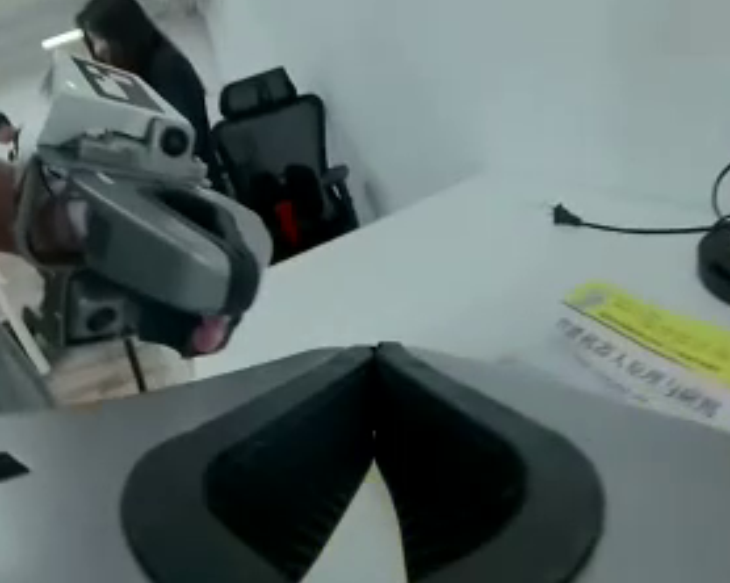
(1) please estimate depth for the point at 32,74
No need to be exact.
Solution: Approximately 332 centimeters.
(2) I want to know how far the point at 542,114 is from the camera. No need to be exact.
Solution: Approximately 56 centimeters.
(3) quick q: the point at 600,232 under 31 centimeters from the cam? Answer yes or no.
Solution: No.
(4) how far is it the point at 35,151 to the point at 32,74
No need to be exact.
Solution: Approximately 533 centimeters.
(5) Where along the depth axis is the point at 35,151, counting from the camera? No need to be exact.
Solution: Approximately 16 centimeters.
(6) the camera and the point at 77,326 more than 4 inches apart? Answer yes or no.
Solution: Yes.
